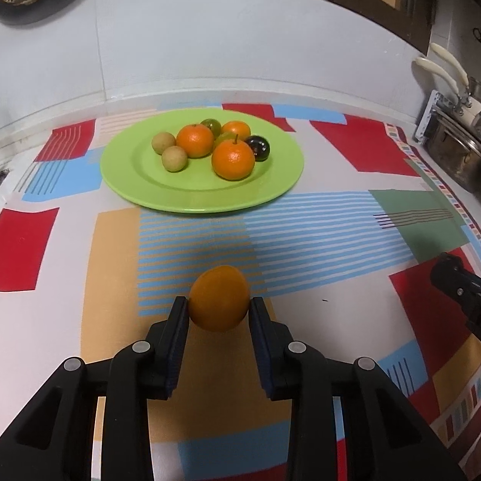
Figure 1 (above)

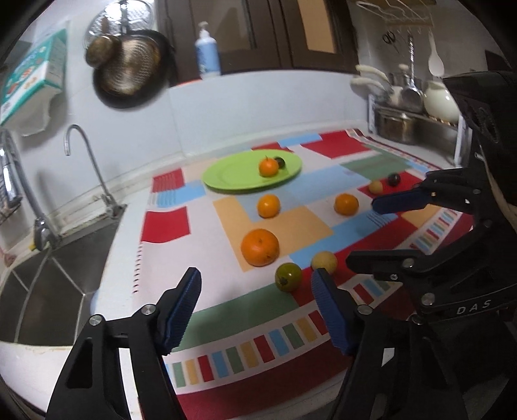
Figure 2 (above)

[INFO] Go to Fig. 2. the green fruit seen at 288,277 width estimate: 26 millimeters
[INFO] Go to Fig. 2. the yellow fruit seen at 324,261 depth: 182 millimeters
